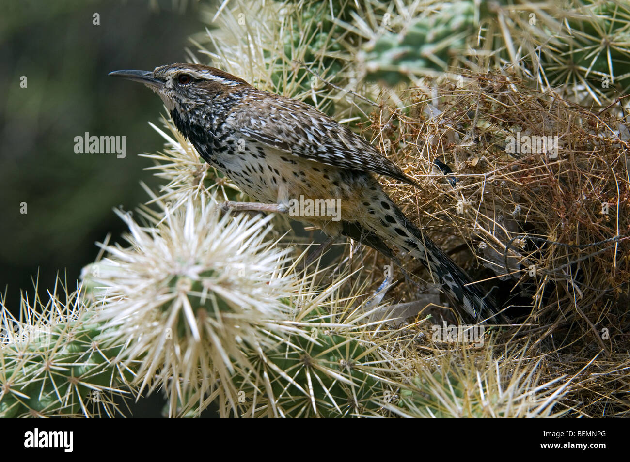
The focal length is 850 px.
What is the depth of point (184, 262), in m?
0.264
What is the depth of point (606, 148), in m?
0.332
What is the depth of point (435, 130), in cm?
35.7
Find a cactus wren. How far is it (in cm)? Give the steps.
Pixel: (302, 163)
Opposite edges: (113, 72), (497, 312)
Size in pixels = sqrt((497 - 113)^2 + (312 - 72)^2) = 453 px
Actual size ≈ 19.5 cm
Depth = focal length * actual size / size in pixels = 850 * 19.5 / 453 = 36.6 cm
